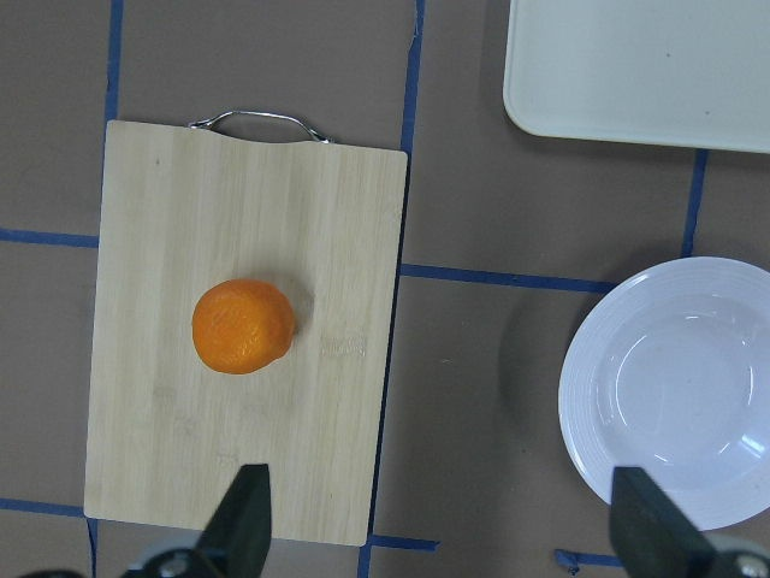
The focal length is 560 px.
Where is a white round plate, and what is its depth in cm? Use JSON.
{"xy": [664, 388], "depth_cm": 47.3}
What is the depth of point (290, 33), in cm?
44.8
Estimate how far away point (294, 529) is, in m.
0.48
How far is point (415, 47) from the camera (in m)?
0.45
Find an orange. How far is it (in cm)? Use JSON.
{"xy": [242, 318], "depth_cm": 40.7}
